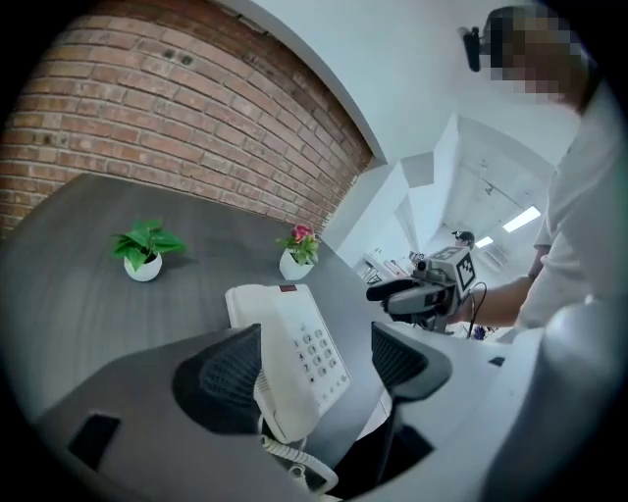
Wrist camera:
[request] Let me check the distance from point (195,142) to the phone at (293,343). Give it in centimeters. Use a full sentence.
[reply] The distance from point (195,142) to the phone at (293,343) is 65.6 cm.
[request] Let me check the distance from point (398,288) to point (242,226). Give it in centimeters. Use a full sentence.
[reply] The distance from point (398,288) to point (242,226) is 50.2 cm.
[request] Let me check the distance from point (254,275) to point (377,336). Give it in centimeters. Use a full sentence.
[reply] The distance from point (254,275) to point (377,336) is 31.3 cm.
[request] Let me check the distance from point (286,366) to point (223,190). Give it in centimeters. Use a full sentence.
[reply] The distance from point (286,366) to point (223,190) is 64.1 cm.
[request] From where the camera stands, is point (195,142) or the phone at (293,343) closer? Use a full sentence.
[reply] Comparing point (195,142) and the phone at (293,343), the smaller distance from the camera belongs to the phone at (293,343).
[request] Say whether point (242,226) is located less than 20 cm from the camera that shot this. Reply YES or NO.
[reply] NO.
